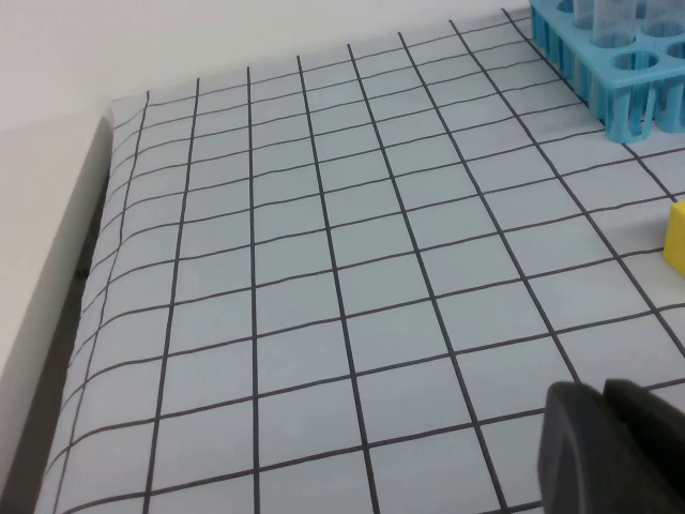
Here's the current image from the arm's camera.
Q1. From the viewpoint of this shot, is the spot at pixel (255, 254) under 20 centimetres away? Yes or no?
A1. no

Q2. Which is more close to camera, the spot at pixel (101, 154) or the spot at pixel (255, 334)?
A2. Going with the spot at pixel (255, 334).

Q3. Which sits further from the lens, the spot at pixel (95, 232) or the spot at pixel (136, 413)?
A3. The spot at pixel (95, 232) is farther.

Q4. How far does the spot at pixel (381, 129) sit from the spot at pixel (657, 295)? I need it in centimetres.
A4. About 24.4 centimetres apart.

